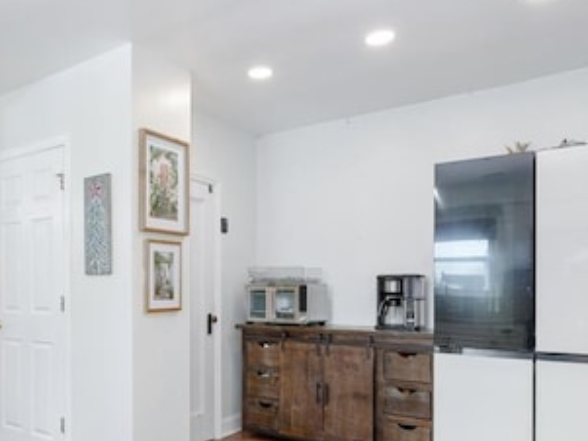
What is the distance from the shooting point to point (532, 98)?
4.28 meters

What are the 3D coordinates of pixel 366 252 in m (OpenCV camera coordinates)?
(0.55, 0.29, 4.68)

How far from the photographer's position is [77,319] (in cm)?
322

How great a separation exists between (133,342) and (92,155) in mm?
1193

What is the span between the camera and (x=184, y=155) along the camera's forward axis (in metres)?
3.55

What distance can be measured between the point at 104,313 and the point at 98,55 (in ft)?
5.11

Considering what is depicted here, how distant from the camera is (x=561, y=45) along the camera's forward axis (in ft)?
12.3

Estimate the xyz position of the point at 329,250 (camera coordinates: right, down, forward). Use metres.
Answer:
(0.26, 0.28, 4.82)

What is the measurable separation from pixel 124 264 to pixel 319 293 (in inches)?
77.9

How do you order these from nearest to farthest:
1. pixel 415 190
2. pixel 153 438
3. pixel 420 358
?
pixel 153 438 → pixel 420 358 → pixel 415 190

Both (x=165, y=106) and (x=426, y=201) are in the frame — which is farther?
(x=426, y=201)

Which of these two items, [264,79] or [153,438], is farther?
[264,79]

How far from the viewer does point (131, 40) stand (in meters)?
3.13

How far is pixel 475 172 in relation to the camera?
337 cm

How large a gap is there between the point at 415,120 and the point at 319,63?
1229mm

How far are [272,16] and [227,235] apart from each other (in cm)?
210

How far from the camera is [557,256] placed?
3125 mm

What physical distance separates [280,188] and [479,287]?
228 cm

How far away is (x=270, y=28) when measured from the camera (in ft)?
10.3

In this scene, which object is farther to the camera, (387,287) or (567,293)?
(387,287)

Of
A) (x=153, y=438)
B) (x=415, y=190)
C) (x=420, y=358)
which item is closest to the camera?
(x=153, y=438)

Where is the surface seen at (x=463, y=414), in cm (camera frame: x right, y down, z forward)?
(93, 111, 322)

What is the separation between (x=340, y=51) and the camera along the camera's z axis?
3.55 meters
